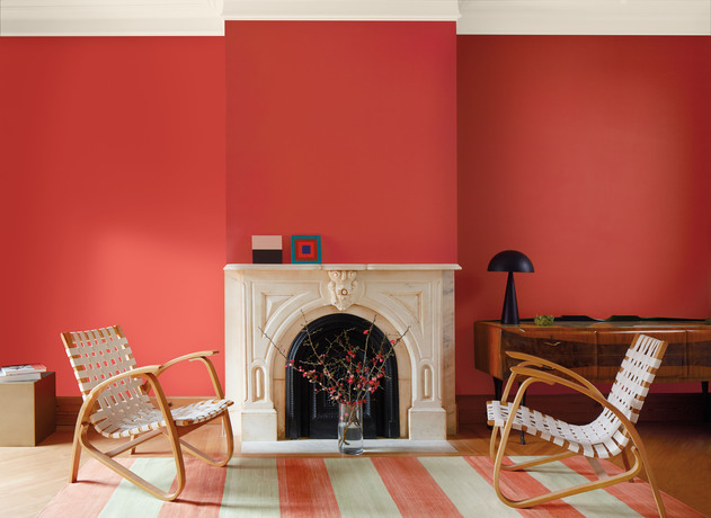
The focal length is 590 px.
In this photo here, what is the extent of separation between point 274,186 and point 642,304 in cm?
310

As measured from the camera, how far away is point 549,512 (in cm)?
284

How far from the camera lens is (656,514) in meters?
2.82

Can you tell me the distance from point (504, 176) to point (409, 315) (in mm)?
1443

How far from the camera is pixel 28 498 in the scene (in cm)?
310

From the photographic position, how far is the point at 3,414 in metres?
4.05

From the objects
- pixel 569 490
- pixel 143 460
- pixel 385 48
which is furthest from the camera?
pixel 385 48

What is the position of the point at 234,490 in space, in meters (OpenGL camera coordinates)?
(-0.64, -1.22, -3.14)

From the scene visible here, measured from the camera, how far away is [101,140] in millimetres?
4723

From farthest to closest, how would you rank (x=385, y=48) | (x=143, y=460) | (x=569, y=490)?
1. (x=385, y=48)
2. (x=143, y=460)
3. (x=569, y=490)

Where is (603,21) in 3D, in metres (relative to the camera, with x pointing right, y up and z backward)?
(1.98, 1.90, -4.75)

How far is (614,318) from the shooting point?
4.70 metres

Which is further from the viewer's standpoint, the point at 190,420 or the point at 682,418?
the point at 682,418

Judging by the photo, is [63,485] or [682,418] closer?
[63,485]

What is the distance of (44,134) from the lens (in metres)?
4.70

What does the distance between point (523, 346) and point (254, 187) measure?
220cm

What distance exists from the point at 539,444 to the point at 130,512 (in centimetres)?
266

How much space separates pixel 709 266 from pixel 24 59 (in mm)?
5747

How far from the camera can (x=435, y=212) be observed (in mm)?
4348

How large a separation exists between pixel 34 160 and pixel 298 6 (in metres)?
2.40

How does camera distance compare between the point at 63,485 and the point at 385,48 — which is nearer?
the point at 63,485

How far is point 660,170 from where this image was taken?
191 inches

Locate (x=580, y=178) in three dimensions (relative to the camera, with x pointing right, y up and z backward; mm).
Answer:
(1833, 655, -4832)
